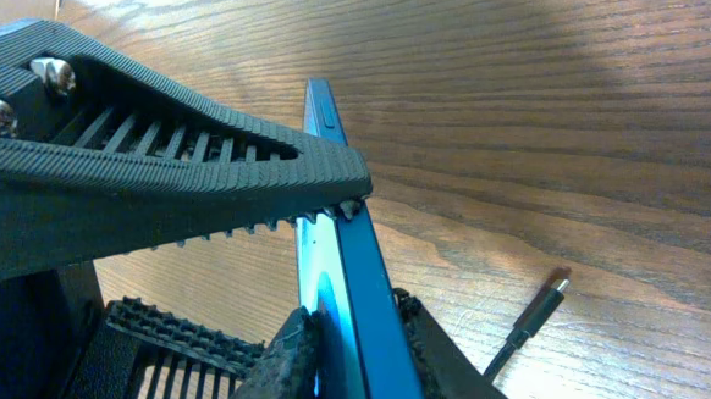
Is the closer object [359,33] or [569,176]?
[569,176]

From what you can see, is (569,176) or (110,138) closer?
(110,138)

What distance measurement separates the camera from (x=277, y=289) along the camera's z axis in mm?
263

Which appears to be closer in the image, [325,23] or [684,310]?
[684,310]

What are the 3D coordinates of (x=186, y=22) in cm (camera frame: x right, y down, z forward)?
(-17.3, -18.1, 39.6)

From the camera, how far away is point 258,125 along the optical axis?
0.077 m

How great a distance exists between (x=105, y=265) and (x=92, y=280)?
33.7 cm

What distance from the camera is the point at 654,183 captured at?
6.26 inches

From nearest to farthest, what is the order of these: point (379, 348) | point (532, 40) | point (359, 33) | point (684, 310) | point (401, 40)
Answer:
point (379, 348)
point (684, 310)
point (532, 40)
point (401, 40)
point (359, 33)

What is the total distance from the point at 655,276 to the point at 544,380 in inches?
2.38

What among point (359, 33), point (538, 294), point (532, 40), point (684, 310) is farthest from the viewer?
point (359, 33)

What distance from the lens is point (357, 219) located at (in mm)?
74

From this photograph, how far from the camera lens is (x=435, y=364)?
0.215 feet

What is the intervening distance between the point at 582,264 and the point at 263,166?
0.155 metres

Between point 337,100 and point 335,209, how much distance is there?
199 millimetres

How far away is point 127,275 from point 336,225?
1.235 ft

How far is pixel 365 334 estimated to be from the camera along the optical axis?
6.0 cm

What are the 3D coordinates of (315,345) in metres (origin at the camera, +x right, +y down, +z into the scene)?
(-0.009, 0.032, 0.085)

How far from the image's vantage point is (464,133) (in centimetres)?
20.8

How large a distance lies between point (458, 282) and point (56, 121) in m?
0.174

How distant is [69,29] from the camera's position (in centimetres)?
7.3

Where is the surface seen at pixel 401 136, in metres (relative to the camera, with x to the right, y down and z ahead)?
(0.026, -0.037, 0.229)

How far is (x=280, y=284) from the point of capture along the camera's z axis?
263 mm
